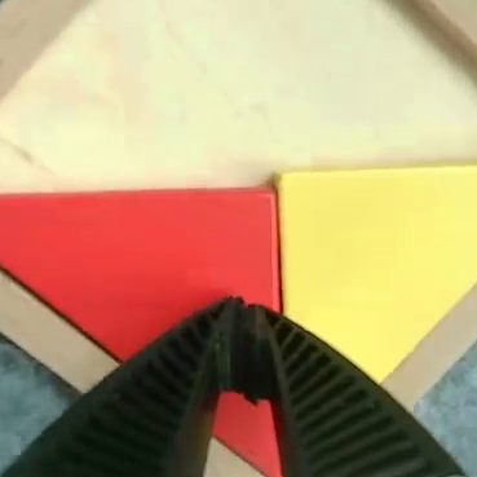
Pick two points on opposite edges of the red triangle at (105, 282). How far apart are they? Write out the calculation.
True span ≈ 3.3 cm
Opposite edges: (103, 193), (107, 351)
Span in the image = √((107 - 103)² + (351 - 193)²) = 158 px
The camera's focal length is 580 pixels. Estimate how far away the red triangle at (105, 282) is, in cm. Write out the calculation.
Depth = focal length × true span / span in the image = 580 × 3.3 / 158 = 12.1 cm
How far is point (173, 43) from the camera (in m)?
0.123
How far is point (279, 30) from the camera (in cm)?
12.4
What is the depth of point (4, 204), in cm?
11.5
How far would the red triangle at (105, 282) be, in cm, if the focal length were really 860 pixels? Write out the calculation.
Depth = focal length × true span / span in the image = 860 × 3.3 / 158 = 18.0 cm
